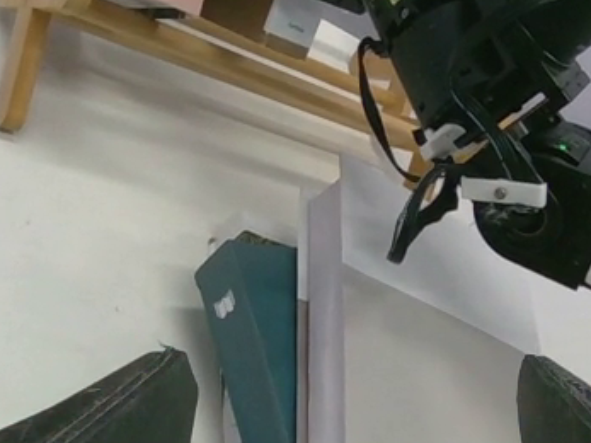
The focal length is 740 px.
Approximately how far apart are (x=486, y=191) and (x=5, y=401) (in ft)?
0.831

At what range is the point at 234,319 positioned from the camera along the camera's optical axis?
1.329ft

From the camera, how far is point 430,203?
1.232 ft

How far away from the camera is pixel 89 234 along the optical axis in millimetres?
458

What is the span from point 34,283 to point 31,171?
76 mm

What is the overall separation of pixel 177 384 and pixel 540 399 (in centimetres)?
6.6

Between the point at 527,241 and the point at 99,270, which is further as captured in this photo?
the point at 99,270

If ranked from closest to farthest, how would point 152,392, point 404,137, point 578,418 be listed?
point 578,418 → point 152,392 → point 404,137

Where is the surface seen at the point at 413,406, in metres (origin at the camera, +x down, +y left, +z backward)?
(0.094, -0.060, -0.367)

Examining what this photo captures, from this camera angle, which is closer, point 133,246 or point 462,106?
point 462,106

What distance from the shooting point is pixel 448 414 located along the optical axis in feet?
1.250

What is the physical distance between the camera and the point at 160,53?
45.8 centimetres

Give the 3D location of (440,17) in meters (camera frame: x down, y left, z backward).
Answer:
(-0.093, -0.067, -0.343)

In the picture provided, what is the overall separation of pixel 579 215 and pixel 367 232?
0.423 ft

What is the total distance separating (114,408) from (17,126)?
0.385m

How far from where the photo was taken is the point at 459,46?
13.00 inches

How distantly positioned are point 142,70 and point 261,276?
0.232 meters

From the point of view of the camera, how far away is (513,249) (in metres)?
0.341

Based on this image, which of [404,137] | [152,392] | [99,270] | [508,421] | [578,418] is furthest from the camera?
[404,137]

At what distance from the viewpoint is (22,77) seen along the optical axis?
0.449m

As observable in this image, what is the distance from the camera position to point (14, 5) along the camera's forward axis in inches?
18.63

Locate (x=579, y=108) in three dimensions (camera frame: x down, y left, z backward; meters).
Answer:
(-0.155, -0.390, -0.991)
